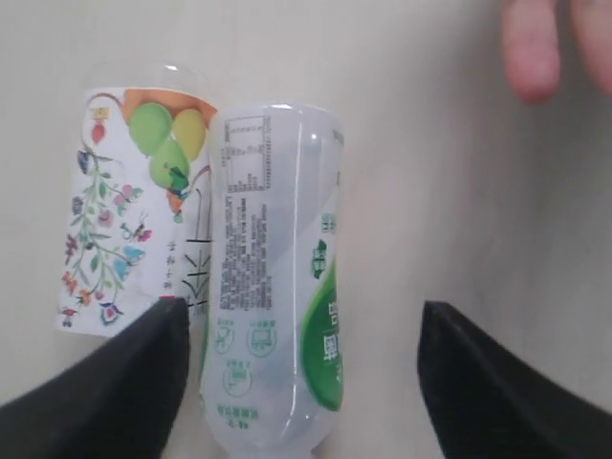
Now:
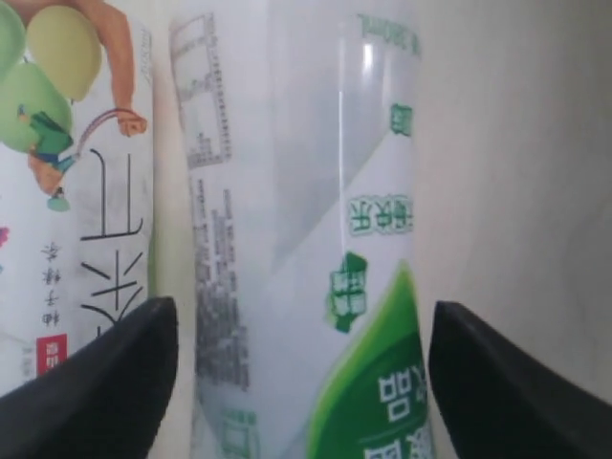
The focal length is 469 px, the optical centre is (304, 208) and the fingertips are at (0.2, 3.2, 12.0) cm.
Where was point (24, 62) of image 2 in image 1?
[170, 139]
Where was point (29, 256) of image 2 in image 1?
[160, 248]
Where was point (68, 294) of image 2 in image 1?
[177, 272]
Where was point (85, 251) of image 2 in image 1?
[187, 248]
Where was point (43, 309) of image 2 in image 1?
[164, 279]
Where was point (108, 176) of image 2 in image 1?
[202, 204]
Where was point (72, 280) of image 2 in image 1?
[179, 264]
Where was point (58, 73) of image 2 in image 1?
[186, 145]
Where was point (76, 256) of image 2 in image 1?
[183, 250]
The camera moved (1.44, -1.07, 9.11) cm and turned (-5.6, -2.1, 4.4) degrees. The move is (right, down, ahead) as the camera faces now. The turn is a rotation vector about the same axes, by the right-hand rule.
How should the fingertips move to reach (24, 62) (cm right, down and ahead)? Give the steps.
In image 1: (170, 139)
Lens distortion: small
Corrected for the turn = (170, 139) rotated by (5.6, 2.1, -4.4) degrees = (179, 102)
Parallax in x = 179 - 24 = 155 px
Pixels from centre = 179 - 304 = -125 px
Depth = (focal length * move right - pixels from centre * move ahead) / parallax = (469 * 1.44 - (-125) * 9.11) / 155 = (675.36 - (-1138.75)) / 155 = 1814.11 / 155 = 11.7 cm
Right of the camera = (x - centre x) * depth / focal length = (24 - 304) * 11.7 / 469 = -7.0 cm
Down from the camera = (y - centre y) * depth / focal length = (62 - 208) * 11.7 / 469 = -3.6 cm
Offset = (right, down, depth) - fingertips = (-7.0, -3.6, 11.7) - (0.2, 3.2, 12.0) = (-7.2, -6.8, -0.3) cm
Between the fingers? no
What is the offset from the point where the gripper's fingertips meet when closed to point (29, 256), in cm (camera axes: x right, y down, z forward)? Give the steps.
In image 1: (160, 248)
Lens distortion: small
Corrected for the turn = (160, 248) rotated by (5.6, 2.1, -4.4) degrees = (181, 212)
Parallax in x = 181 - 29 = 152 px
Pixels from centre = 181 - 304 = -123 px
Depth = (focal length * move right - pixels from centre * move ahead) / parallax = (469 * 1.44 - (-123) * 9.11) / 152 = (675.36 - (-1120.53)) / 152 = 1795.89 / 152 = 11.8 cm
Right of the camera = (x - centre x) * depth / focal length = (29 - 304) * 11.8 / 469 = -6.9 cm
Down from the camera = (y - centre y) * depth / focal length = (256 - 208) * 11.8 / 469 = 1.2 cm
Offset = (right, down, depth) - fingertips = (-6.9, 1.2, 11.8) - (0.2, 3.2, 12.0) = (-7.1, -2.0, -0.2) cm
Between the fingers? no
